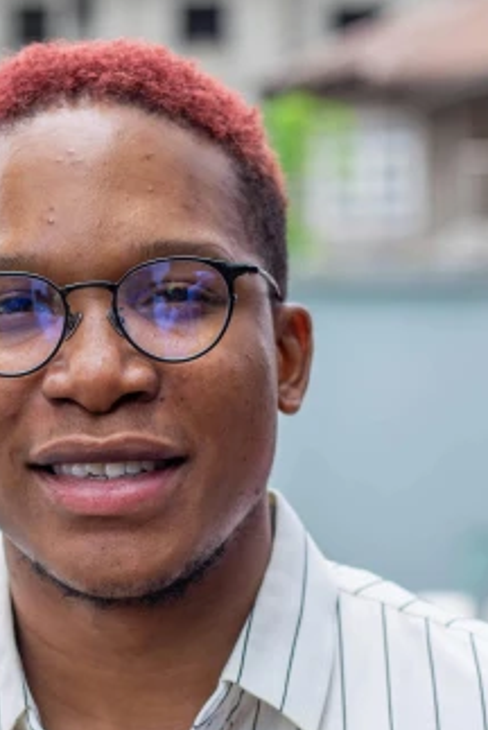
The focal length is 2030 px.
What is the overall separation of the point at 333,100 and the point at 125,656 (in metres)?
29.2

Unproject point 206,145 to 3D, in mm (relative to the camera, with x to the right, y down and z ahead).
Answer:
(-27, -158, 1468)

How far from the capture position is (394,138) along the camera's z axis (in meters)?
32.1

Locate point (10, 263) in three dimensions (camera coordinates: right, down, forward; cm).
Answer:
(-16, -7, 143)

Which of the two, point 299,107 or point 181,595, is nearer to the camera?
point 181,595

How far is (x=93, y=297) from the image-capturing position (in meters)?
1.41

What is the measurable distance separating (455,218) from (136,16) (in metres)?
15.2

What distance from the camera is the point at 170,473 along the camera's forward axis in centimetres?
141

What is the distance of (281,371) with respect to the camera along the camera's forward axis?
1.60 meters

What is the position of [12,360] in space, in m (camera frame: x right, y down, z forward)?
(-0.16, 0.00, 1.43)

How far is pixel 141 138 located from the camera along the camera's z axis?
4.70ft

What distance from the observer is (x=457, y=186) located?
28964 millimetres

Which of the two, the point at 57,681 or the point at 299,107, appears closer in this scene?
the point at 57,681

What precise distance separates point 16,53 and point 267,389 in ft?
1.02

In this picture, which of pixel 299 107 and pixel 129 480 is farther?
pixel 299 107

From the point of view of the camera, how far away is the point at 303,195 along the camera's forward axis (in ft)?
88.4

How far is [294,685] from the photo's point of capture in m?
1.43

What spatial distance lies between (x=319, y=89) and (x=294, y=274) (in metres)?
20.1

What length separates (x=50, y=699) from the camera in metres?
1.51

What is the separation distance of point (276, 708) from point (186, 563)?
121 millimetres

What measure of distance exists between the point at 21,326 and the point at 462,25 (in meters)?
28.9
